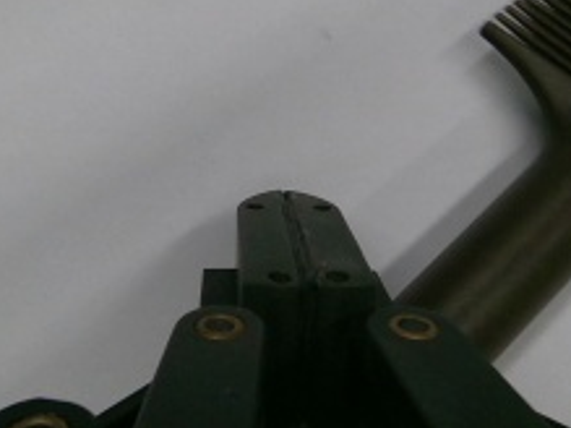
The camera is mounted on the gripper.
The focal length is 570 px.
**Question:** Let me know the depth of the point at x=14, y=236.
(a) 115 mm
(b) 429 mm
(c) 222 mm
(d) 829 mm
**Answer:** a

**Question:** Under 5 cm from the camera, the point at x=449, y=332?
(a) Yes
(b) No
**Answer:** b

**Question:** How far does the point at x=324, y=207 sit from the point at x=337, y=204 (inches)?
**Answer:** 0.2 in.

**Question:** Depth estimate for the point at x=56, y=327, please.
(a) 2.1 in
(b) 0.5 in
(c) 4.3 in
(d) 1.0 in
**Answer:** c

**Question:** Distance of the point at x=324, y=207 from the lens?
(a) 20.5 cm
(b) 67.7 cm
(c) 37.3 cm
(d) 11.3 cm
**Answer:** d

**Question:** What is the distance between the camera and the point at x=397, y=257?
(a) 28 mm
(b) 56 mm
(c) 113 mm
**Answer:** c

